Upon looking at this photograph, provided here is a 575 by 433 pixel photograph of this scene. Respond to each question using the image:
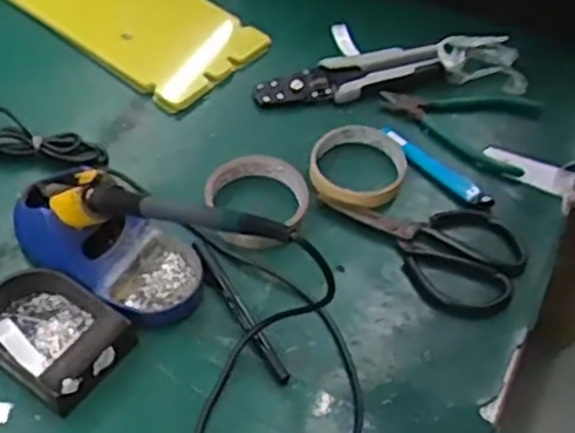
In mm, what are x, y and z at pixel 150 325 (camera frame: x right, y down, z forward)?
(-101, 80, 561)

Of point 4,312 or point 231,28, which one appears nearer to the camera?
point 4,312

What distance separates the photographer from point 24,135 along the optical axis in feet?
2.120

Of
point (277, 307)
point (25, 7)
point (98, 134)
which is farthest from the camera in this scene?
point (25, 7)

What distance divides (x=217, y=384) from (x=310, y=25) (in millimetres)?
392

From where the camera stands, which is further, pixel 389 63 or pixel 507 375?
pixel 389 63

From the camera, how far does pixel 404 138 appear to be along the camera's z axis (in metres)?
0.682

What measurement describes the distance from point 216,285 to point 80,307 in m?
0.102

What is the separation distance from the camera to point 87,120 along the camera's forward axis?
0.696 metres

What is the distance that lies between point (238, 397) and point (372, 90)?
0.325 m

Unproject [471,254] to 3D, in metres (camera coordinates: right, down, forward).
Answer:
(0.148, 0.031, 0.622)

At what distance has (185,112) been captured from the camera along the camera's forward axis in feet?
2.315

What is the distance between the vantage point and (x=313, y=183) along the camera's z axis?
0.659m

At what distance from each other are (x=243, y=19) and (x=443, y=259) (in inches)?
13.13

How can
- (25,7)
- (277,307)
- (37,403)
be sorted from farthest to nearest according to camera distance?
(25,7), (277,307), (37,403)

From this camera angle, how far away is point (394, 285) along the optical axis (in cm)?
60.2

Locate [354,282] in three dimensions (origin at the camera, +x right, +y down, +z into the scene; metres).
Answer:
(0.052, 0.051, 0.597)

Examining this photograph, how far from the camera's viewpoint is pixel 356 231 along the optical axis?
2.066 feet

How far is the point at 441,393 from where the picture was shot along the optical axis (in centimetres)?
55.0

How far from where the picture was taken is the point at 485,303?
1.958ft

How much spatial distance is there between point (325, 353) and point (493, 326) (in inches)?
5.23

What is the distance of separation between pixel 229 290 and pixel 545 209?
0.285m

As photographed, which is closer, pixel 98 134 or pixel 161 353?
pixel 161 353
